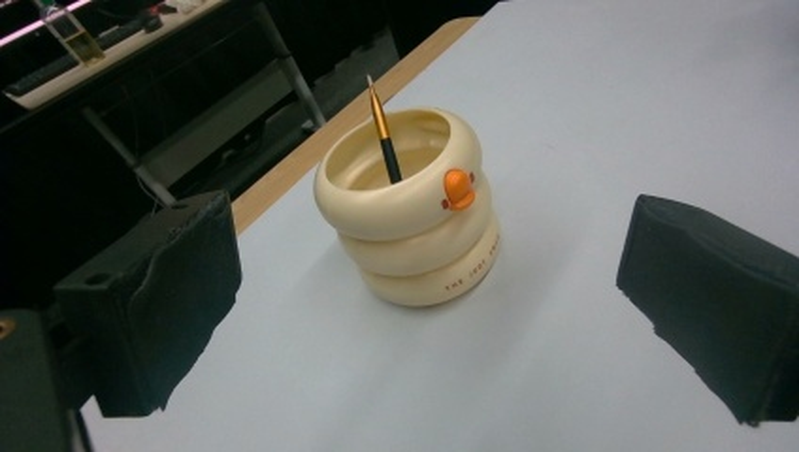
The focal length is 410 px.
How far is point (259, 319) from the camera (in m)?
0.314
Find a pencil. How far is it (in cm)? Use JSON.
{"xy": [389, 155], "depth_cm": 26.7}
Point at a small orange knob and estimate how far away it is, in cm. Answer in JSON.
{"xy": [458, 191], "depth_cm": 21.0}
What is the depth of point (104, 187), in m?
1.474
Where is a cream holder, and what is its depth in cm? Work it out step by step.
Location: (417, 226)
Edge pixels: (340, 232), (487, 184)
Apparent size = sqrt((487 - 340)**2 + (232 - 184)**2) = 155 px
Physical size ~ 9.0 cm
Distance from the camera = focal length * physical size / apparent size = 410 * 9.0 / 155 = 23.8 cm
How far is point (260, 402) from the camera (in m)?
0.260
